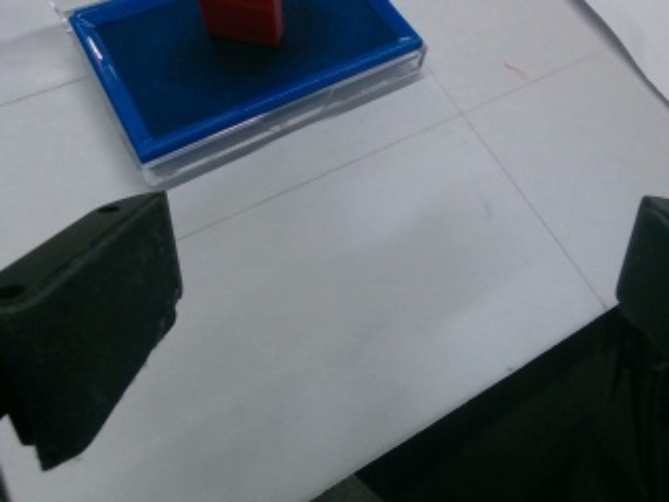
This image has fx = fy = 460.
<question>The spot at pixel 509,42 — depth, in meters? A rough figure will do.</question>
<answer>Looks like 0.23 meters.</answer>
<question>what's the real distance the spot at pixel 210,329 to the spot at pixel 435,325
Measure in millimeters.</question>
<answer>Somewhere around 84 millimeters.</answer>
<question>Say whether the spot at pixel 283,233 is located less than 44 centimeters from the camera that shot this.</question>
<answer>yes</answer>
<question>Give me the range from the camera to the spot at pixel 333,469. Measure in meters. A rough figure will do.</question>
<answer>Roughly 0.15 meters.</answer>
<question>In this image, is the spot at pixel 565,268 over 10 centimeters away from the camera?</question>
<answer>yes</answer>
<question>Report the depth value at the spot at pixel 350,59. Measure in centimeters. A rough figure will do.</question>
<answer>About 20 centimeters.</answer>
